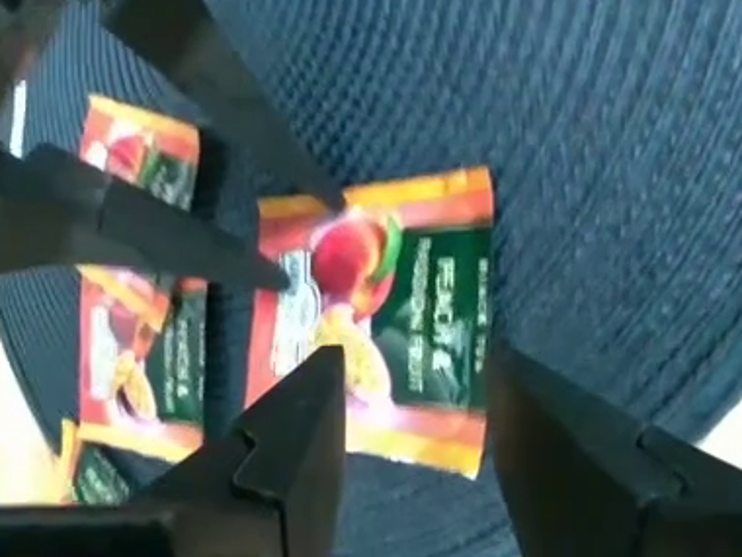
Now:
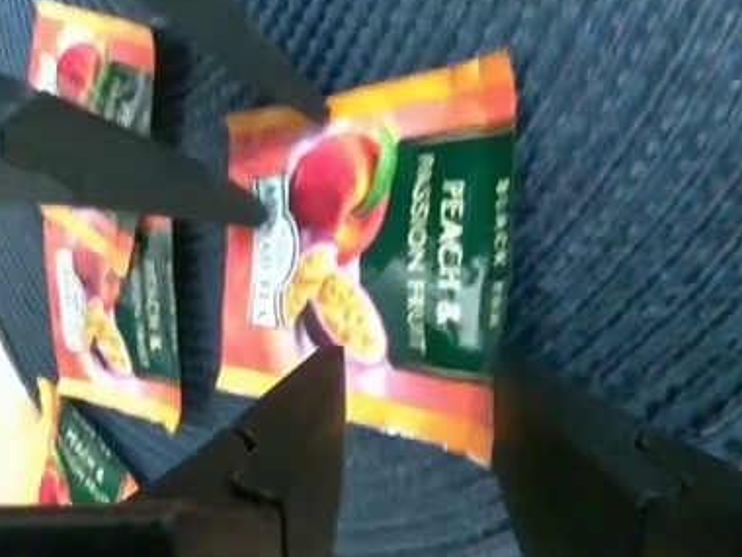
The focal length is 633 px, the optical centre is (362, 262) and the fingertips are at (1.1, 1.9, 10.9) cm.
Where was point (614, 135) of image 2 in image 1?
[562, 228]
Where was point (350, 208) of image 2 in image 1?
[364, 277]
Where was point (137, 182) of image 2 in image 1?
[191, 252]
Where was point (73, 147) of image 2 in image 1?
[147, 224]
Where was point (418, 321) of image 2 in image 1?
[417, 368]
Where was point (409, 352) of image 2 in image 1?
[408, 393]
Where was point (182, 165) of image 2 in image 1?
[224, 239]
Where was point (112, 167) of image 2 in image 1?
[174, 239]
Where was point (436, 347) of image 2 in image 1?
[431, 388]
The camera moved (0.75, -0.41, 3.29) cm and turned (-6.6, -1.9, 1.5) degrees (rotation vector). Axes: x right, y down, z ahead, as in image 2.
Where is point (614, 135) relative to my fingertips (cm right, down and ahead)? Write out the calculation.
In image 1: (562, 228)
Lens distortion: small
With the camera's turn undone = (562, 228) rotated by (6.6, 1.9, -1.5) degrees = (586, 148)
Disparity in x = 586 − 614 = -28 px
Pixels from centre = 586 − 362 = 224 px
Depth = (focal length × move right − pixels from centre × move ahead) / disparity = (633 × 0.75 − 224 × 3.29) / (-28) = (474.75 − 736.96) / (-28) = -262.21 / (-28) = 9.4 cm
Right of the camera = (x − centre x) × depth / focal length = (614 − 362) × 9.4 / 633 = 3.7 cm
Down from the camera = (y − centre y) × depth / focal length = (135 − 262) × 9.4 / 633 = -1.9 cm
Offset = (right, down, depth) − fingertips = (3.7, -1.9, 9.4) − (1.1, 1.9, 10.9) = (2.6, -3.8, -1.5) cm
Between the fingers? no
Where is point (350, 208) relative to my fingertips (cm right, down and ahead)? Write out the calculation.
In image 1: (364, 277)
Lens distortion: small
With the camera's turn undone = (364, 277) rotated by (6.6, 1.9, -1.5) degrees = (385, 204)
Disparity in x = 385 − 350 = 35 px
Pixels from centre = 385 − 362 = 23 px
Depth = (focal length × move right − pixels from centre × move ahead) / disparity = (633 × 0.75 − 23 × 3.29) / 35 = (474.75 − 75.67) / 35 = 399.08 / 35 = 11.4 cm
Right of the camera = (x − centre x) × depth / focal length = (350 − 362) × 11.4 / 633 = -0.2 cm
Down from the camera = (y − centre y) × depth / focal length = (208 − 262) × 11.4 / 633 = -1.0 cm
Offset = (right, down, depth) − fingertips = (-0.2, -1.0, 11.4) − (1.1, 1.9, 10.9) = (-1.3, -2.9, 0.5) cm
Between the fingers? no
